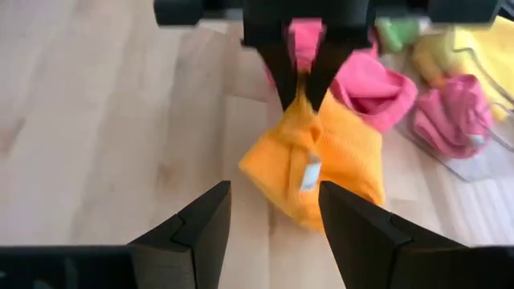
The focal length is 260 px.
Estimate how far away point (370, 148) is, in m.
0.194
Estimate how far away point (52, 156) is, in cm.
17.7
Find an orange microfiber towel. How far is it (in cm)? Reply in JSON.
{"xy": [329, 135], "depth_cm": 18.9}
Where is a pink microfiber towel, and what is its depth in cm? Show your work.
Pixel: (452, 113)
Edge pixels: (436, 89), (474, 154)
Span in the image = sqrt((474 - 436)**2 + (154 - 89)**2) = 75 px
Physical span ~ 9.0 cm
Distance from the camera = focal length * physical span / span in the image = 260 * 9.0 / 75 = 31.2 cm
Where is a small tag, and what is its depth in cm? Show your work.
Pixel: (313, 168)
Edge pixels: (307, 190), (316, 157)
Span in the image = sqrt((316 - 307)**2 + (190 - 157)**2) = 34 px
Physical span ~ 2.3 cm
Distance from the camera = focal length * physical span / span in the image = 260 * 2.3 / 34 = 17.6 cm
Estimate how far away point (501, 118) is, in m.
0.370
